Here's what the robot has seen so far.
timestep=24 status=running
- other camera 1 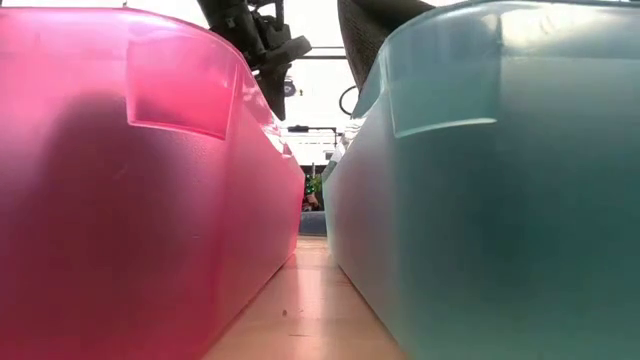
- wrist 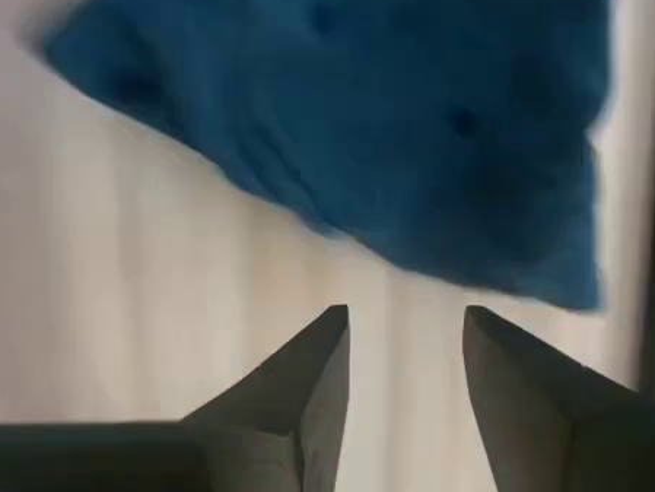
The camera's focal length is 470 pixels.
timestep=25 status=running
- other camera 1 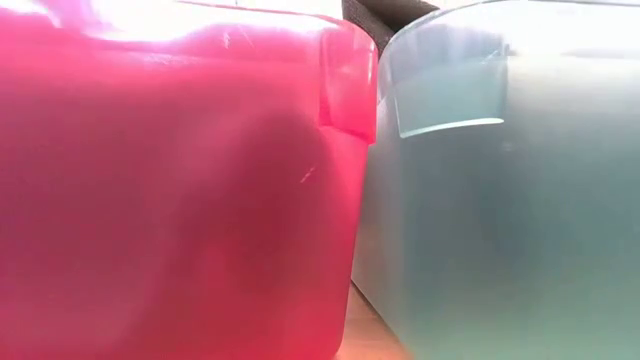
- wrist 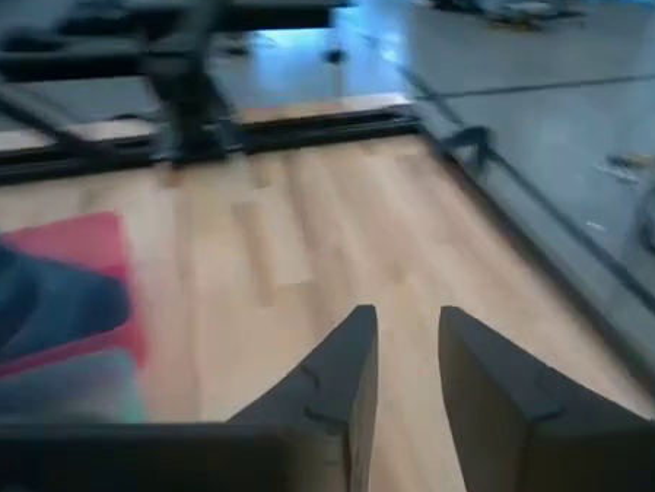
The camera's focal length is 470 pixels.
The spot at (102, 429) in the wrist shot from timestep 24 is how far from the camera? 3.6 centimetres or so.
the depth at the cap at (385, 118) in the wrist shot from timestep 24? Maybe 16.2 centimetres.
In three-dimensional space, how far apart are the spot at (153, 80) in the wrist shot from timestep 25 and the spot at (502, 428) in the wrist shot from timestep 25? I get 71.0 centimetres.
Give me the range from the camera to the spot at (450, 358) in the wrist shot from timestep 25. That's 9.5 centimetres.
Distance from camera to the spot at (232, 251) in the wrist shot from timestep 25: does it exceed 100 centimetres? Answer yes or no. No.
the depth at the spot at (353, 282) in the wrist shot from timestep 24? About 18.7 centimetres.
